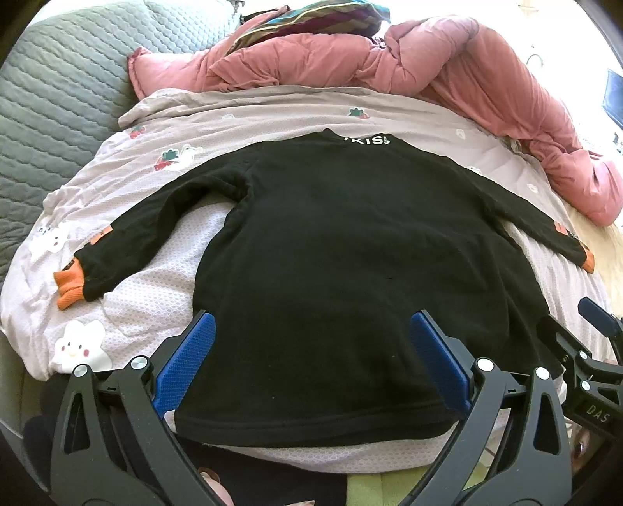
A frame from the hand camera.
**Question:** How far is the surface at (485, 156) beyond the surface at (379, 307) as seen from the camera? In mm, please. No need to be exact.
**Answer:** Around 244 mm

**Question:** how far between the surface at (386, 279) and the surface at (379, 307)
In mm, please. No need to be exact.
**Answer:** Around 34 mm

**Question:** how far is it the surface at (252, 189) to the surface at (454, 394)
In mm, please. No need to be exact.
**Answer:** Around 278 mm

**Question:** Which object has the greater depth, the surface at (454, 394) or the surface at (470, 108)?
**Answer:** The surface at (470, 108)

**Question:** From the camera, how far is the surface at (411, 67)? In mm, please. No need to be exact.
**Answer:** Around 466 mm

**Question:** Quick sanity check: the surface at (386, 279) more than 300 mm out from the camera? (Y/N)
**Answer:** N

